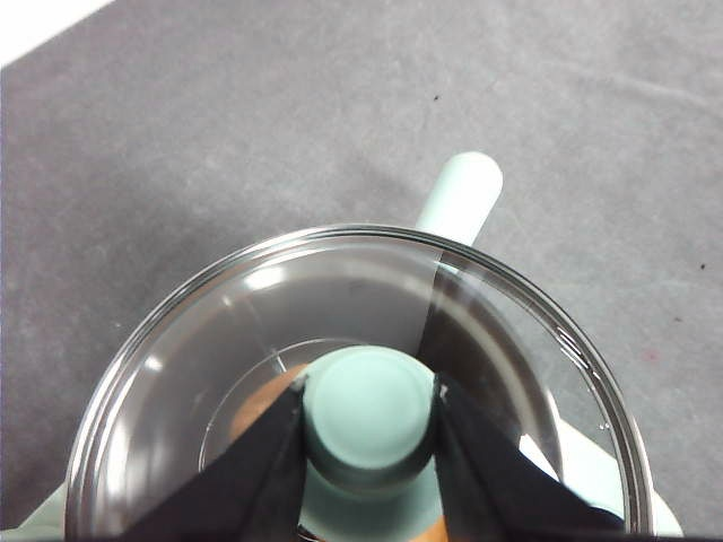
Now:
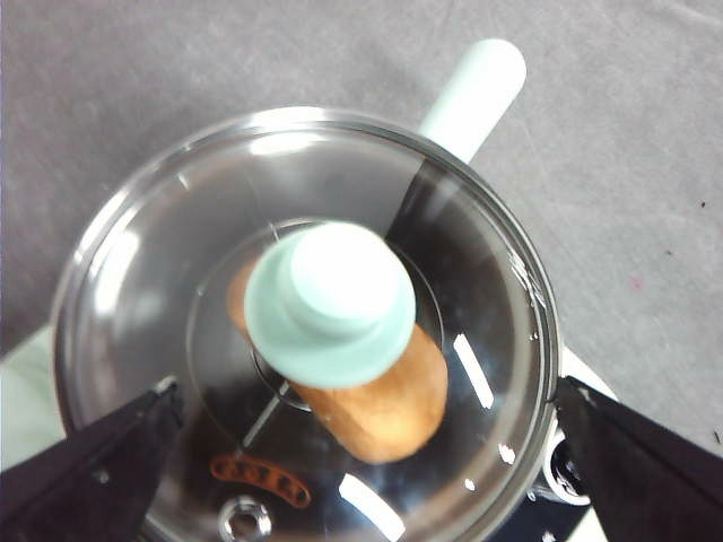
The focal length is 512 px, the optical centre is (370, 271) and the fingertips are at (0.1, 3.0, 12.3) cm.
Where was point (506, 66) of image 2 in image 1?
[481, 175]
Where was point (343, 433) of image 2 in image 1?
out of view
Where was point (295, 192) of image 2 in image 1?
[305, 311]
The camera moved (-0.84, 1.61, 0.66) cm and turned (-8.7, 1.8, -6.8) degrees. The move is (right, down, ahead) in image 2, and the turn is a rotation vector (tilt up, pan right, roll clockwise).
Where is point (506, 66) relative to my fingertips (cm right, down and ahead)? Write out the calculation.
Same point in image 1: (481, 175)
Lens distortion: small
Corrected for the turn = (481, 175) rotated by (8.7, -1.8, 6.8) degrees = (484, 106)
Parallax in y = 106 - 66 = 40 px
Pixels from centre = 106 - 271 = -165 px
Depth = (focal length * move down - pixels from centre * move ahead) / parallax = (512 * 1.61 - (-165) * 0.66) / 40 = (824.32 - (-108.9)) / 40 = 933.22 / 40 = 23.3 cm
Right of the camera = (x - centre x) * depth / focal length = (506 - 370) * 23.3 / 512 = 6.2 cm
Down from the camera = (y - centre y) * depth / focal length = (66 - 271) * 23.3 / 512 = -9.3 cm
Offset = (right, down, depth) - fingertips = (6.2, -9.3, 23.3) - (0.1, 3.0, 12.3) = (6.1, -12.3, 11.0) cm
If I closed now, would that point be between the fingertips? no
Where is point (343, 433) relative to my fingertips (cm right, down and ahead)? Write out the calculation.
Same point in image 1: out of view, so can't triangulate
Estimated depth ≈ 17.1 cm
Right of the camera = (x - centre x) * depth / focal length = (343 - 370) * 17.1 / 512 = -0.9 cm
Down from the camera = (y - centre y) * depth / focal length = (433 - 271) * 17.1 / 512 = 5.4 cm
Offset = (right, down, depth) - fingertips = (-0.9, 5.4, 17.1) - (0.1, 3.0, 12.3) = (-1.0, 2.4, 4.8) cm
If I closed now, would that point be between the fingertips? no
